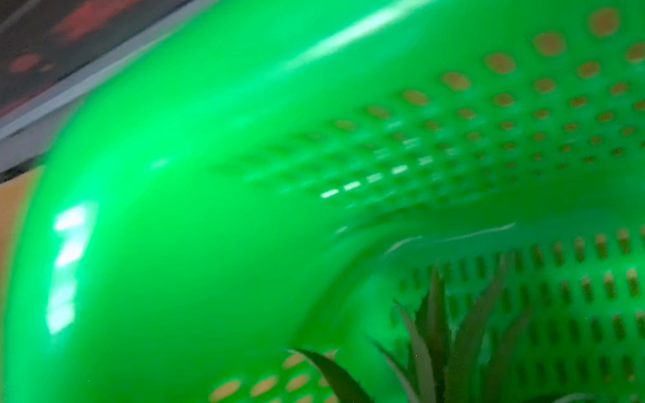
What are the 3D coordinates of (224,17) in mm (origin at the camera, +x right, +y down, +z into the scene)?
(-14, -26, 70)

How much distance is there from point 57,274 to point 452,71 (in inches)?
3.36

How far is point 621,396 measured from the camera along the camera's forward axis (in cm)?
10.5

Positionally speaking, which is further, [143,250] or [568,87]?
[143,250]

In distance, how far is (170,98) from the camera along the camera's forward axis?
77 millimetres

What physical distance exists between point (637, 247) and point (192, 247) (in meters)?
0.115

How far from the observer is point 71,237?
0.315 ft

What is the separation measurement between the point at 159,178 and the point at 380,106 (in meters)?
0.043

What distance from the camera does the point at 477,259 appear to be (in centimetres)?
12.9

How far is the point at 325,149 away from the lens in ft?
0.283

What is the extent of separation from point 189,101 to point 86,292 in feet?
0.157

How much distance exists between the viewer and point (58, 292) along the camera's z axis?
10.1cm

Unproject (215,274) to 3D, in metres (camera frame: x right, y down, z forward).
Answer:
(-0.024, 0.016, 0.110)

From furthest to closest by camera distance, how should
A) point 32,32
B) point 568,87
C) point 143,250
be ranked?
point 32,32 → point 143,250 → point 568,87

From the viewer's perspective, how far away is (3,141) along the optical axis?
0.369 m

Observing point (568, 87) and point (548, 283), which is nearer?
point (568, 87)

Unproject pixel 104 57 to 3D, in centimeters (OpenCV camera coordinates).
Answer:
(-11.9, -7.8, 28.6)

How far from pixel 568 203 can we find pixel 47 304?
12.6cm

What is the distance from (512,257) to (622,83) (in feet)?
0.226

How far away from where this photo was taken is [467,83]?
6.8cm

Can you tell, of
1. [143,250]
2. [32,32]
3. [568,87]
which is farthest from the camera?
[32,32]

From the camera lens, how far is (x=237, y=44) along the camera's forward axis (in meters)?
0.069
